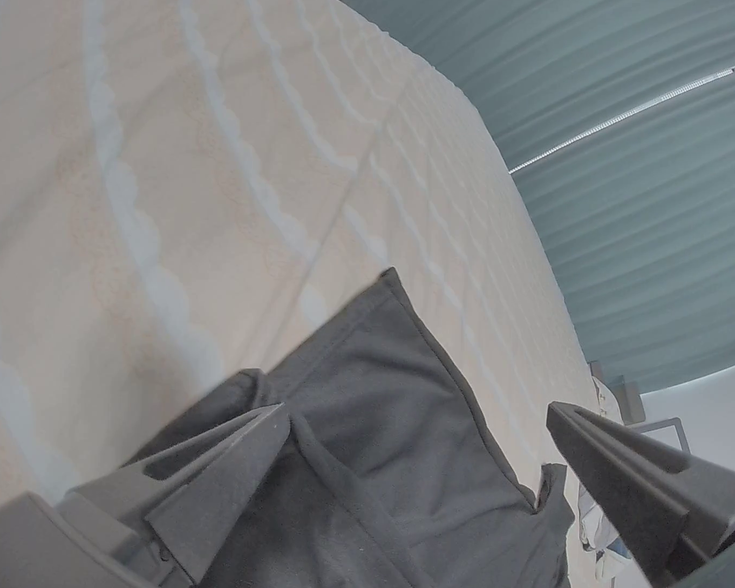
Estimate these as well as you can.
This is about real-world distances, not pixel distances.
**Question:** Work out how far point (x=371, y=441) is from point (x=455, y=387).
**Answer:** 10.7 centimetres.

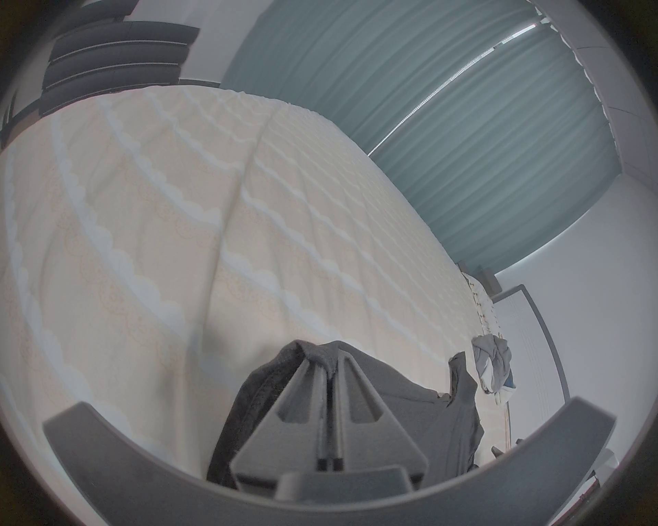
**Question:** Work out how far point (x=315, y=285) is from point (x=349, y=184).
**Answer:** 33.5 centimetres.

